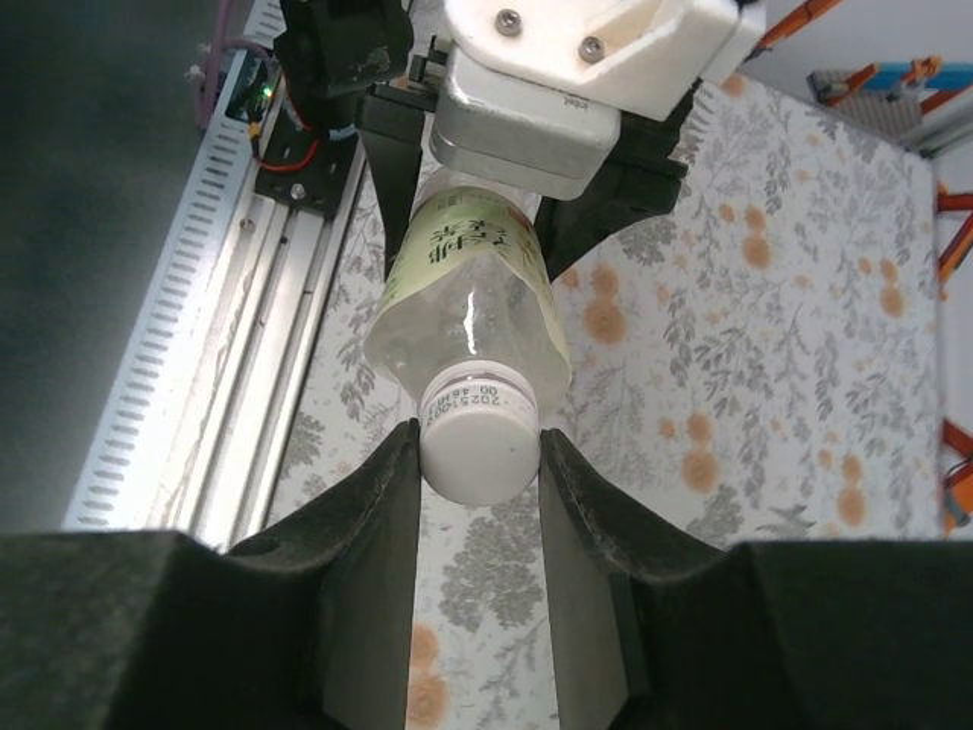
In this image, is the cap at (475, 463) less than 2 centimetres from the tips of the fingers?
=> yes
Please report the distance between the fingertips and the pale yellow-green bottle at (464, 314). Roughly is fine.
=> approx. 4 centimetres
